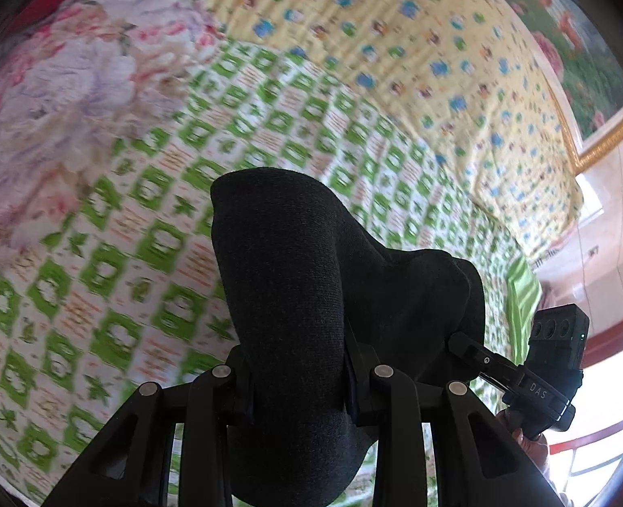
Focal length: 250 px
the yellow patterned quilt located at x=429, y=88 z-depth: 34.0 centimeters
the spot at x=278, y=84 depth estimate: 32.3 centimeters
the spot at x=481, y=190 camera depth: 50.4 centimeters
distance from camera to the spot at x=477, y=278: 19.1 centimeters
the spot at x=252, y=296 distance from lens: 9.0 centimeters
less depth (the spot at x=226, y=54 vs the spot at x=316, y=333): the spot at x=316, y=333
